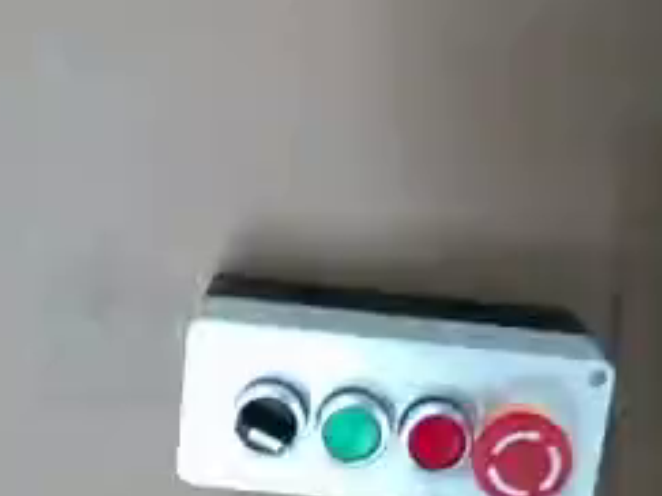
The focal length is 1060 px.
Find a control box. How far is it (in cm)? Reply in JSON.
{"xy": [393, 431], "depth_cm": 41.9}
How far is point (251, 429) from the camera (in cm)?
40.0
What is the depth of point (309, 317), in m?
0.432
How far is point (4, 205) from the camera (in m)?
0.471
